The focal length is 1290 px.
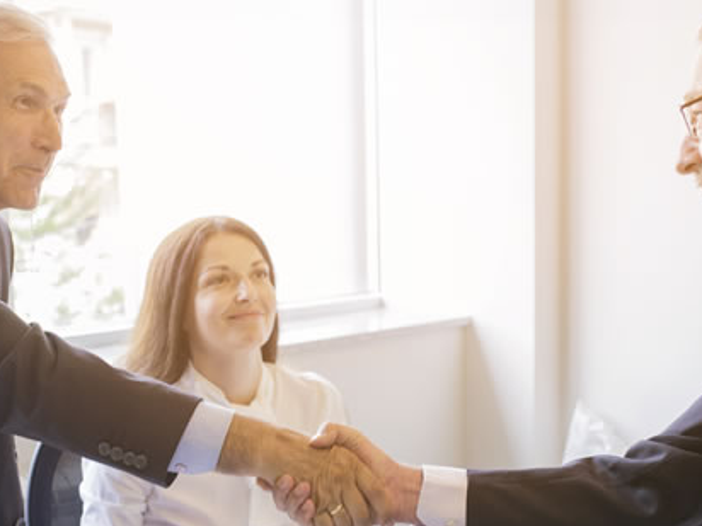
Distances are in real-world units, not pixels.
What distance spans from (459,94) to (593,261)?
0.75 metres

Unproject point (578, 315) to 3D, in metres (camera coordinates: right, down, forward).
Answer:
(0.79, 0.18, 4.45)

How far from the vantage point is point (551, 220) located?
4.40m

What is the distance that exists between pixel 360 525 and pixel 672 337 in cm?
230

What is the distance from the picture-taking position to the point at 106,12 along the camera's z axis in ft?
12.9

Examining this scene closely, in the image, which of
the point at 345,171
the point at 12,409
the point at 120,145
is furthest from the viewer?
the point at 345,171

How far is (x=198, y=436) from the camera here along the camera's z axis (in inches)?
76.5

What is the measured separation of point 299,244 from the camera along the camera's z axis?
4.62 meters

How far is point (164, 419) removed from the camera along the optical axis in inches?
75.2

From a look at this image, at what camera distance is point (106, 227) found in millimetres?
3929

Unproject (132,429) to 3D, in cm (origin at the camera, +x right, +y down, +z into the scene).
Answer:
(-32, 24, 189)

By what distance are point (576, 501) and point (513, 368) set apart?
2517mm

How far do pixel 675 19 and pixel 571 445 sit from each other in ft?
4.73

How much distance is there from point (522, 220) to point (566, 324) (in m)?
0.42

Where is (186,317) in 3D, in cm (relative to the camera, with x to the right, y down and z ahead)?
(-34, 11, 267)

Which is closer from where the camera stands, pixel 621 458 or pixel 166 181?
pixel 621 458

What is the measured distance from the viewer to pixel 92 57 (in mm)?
3884

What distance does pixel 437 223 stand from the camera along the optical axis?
4651 millimetres

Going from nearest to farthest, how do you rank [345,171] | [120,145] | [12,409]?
[12,409]
[120,145]
[345,171]

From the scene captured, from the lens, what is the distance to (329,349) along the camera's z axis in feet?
13.3

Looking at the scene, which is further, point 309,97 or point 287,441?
point 309,97

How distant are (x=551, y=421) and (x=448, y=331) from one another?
480mm
